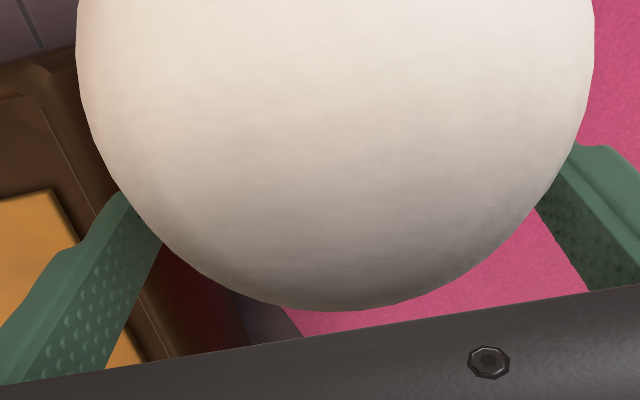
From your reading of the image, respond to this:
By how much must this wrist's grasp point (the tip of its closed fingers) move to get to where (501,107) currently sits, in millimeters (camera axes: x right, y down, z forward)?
(25, -6, -82)

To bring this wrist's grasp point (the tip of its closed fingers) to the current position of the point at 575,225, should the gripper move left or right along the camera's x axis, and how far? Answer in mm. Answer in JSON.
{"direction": "right", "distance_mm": 53}

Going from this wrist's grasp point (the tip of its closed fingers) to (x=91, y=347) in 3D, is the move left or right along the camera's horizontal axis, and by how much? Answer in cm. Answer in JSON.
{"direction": "left", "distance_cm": 5.3}

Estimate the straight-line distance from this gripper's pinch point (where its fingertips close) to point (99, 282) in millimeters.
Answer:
69

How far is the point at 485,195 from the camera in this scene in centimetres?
7.8

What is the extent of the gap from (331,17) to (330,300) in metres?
0.05

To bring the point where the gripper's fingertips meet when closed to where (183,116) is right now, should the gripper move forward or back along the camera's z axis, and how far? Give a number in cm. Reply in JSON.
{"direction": "back", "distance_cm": 8.0}

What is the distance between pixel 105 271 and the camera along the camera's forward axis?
0.414 ft

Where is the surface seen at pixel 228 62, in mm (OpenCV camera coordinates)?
(-13, -19, 68)

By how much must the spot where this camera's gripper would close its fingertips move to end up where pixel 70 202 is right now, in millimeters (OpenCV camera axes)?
(-123, 8, 89)

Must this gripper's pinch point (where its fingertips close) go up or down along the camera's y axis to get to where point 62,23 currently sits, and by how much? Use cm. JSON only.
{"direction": "up", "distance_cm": 7.0}

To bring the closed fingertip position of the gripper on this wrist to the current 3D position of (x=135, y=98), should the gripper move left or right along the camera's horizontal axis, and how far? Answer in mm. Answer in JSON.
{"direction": "left", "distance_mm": 29}

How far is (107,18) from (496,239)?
0.239ft

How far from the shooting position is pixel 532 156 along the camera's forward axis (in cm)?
7.8

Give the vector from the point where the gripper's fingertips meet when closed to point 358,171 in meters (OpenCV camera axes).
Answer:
(0.005, 0.003, -0.079)

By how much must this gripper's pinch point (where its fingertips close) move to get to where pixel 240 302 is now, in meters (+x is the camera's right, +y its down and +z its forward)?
(-0.047, 0.066, 0.131)

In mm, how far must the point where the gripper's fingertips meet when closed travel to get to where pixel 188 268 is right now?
104

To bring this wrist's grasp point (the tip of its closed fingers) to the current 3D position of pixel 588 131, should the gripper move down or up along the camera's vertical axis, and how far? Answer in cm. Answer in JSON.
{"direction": "up", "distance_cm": 2.5}

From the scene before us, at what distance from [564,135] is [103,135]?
0.07 meters

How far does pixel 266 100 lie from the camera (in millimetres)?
70
